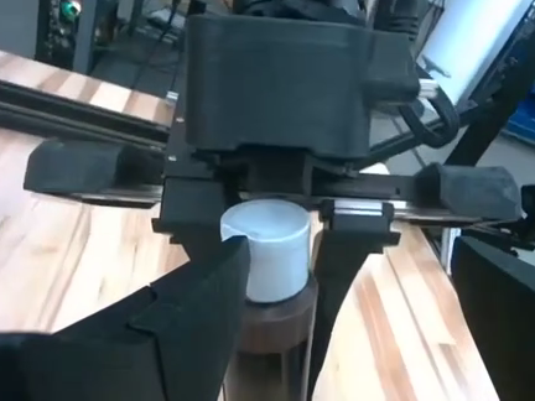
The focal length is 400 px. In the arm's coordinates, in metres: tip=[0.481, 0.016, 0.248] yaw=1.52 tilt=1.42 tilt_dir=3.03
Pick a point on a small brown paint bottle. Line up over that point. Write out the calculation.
Small brown paint bottle: at (270, 280)
Where the gripper would land: (314, 331)
Offset right in the image ≈ -0.019 m
Offset up in the image ≈ -0.002 m
Image right, in the arm's axes = (cos(yaw), sin(yaw)) = (cos(1.52), sin(1.52)) = (0.051, 0.999)
Image up, in the arm's axes = (-sin(yaw), cos(yaw)) = (-0.999, 0.051)
Move = offset right · image right + offset up · image up = -0.019 · (0.051, 0.999) + (-0.002) · (-0.999, 0.051) = (0.001, -0.019) m
Goal = tip + move = (0.481, 0.016) + (0.001, -0.019) = (0.482, -0.003) m
Distance to move = √(0.001² + (-0.019)²) = 0.019 m
Lined up already (within 0.02 m)? 0.019 < 0.02, so yes
